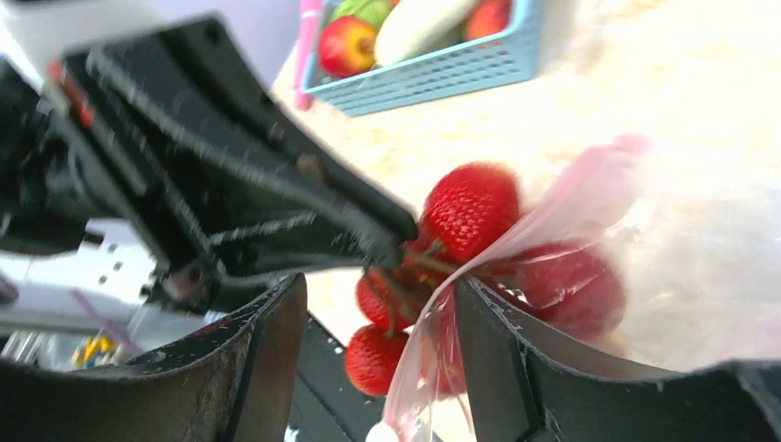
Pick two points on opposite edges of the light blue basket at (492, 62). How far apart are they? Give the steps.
True span ≈ 29.1 cm
Opposite edges: (303, 86), (540, 36)
Apparent span = √((540 - 303)² + (86 - 36)²) = 242 px
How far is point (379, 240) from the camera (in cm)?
14.2
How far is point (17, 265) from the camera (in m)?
0.380
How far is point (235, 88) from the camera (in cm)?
15.5
